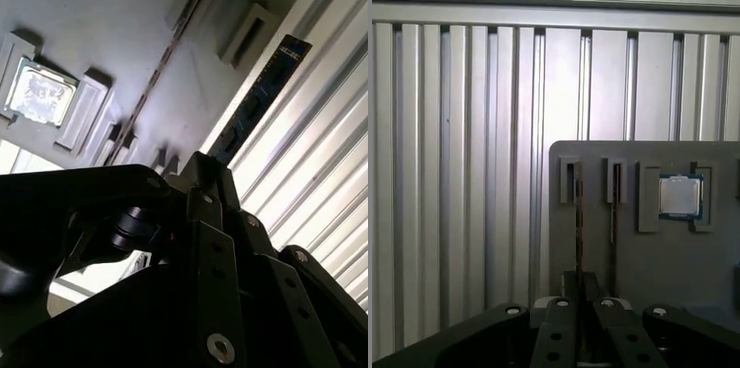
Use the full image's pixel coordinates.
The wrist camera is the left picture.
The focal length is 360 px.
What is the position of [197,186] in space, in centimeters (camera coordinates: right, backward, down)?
(0.5, -12.9, 0.1)

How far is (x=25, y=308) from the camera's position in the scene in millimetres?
69

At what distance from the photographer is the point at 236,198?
0.441 feet

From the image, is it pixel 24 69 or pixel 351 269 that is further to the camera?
pixel 351 269

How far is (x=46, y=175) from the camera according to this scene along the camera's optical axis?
9.1cm

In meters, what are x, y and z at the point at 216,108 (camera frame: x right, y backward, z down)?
(0.022, -0.238, -0.050)

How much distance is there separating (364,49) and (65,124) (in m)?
0.197

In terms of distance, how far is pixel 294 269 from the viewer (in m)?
0.098

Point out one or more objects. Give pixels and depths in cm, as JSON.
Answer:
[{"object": "ram", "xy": [263, 92], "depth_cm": 13.9}]

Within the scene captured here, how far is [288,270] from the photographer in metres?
0.096

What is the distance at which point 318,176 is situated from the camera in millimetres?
268

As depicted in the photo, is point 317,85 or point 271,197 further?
point 271,197

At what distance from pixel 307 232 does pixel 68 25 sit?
23.0cm

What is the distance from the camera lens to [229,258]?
8.8 centimetres

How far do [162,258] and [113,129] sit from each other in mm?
156

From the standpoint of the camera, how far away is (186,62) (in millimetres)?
224

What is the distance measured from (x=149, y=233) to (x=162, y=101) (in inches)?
5.64

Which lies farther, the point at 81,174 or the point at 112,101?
the point at 112,101
